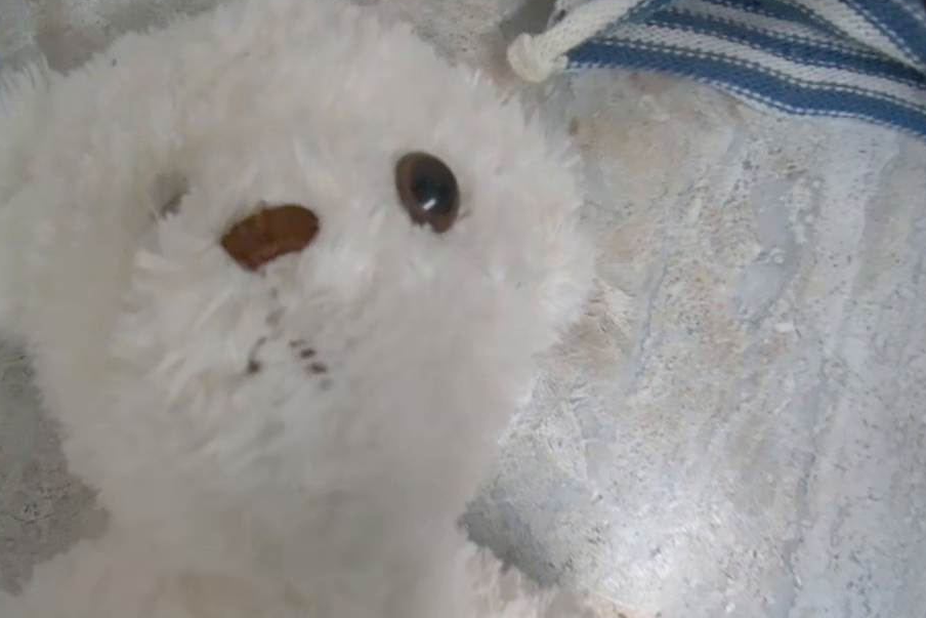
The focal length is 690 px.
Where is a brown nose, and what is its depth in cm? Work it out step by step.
Pixel: (281, 227)
Endpoints: (228, 253), (316, 214)
Size in pixels = √((316 - 228)² + (253 - 214)²) = 96 px
True size ≈ 1.6 cm
Distance from the camera = focal length × true size / size in pixels = 690 × 1.6 / 96 = 11.5 cm
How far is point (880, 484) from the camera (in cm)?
22.9
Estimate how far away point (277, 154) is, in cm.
12.4
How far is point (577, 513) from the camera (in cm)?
21.7
